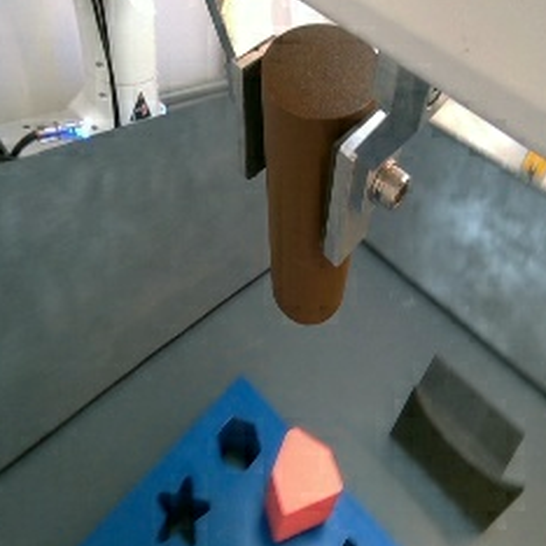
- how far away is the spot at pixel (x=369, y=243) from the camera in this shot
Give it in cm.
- 65.8cm
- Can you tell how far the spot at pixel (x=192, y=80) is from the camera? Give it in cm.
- 102.3cm
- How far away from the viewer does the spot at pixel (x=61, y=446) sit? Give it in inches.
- 14.8in
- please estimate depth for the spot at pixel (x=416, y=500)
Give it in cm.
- 40.3cm
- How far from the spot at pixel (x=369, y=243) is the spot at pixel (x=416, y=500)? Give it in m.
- 0.343m
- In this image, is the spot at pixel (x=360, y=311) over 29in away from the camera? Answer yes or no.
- no
